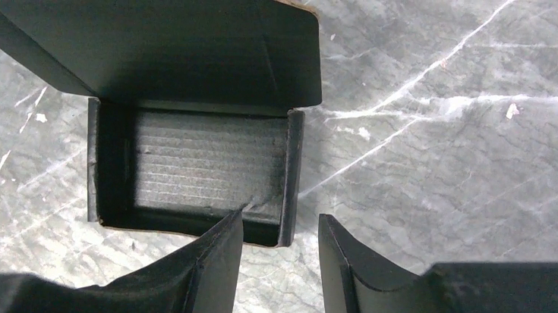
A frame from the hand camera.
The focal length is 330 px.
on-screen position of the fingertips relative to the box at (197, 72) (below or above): below
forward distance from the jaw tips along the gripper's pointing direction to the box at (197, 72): 6.0 cm
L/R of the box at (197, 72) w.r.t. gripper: left
